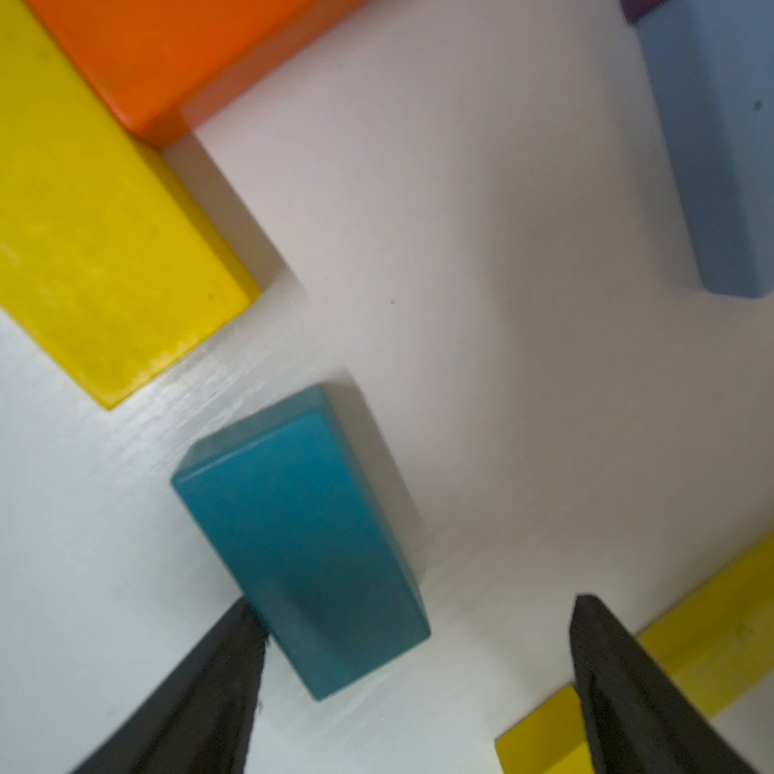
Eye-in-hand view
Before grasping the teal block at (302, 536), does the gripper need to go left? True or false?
True.
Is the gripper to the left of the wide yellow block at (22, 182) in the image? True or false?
False.
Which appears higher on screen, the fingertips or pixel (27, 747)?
The fingertips.
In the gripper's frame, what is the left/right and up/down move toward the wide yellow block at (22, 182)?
5.9 centimetres to the left, 8.4 centimetres up.
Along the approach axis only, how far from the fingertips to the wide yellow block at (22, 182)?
0.7 centimetres.
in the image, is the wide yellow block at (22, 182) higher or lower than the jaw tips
Higher.
